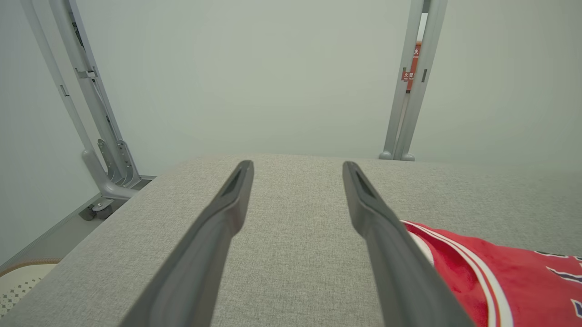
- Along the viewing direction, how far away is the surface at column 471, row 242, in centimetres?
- 20.6cm.
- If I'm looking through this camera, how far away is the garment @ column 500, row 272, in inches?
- 6.8in.
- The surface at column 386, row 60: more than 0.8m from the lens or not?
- Nope.
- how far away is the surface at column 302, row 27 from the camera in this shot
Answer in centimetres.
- 59.4cm.
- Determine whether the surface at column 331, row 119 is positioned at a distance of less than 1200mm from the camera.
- Yep.
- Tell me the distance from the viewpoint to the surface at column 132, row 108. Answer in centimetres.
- 78.1cm.
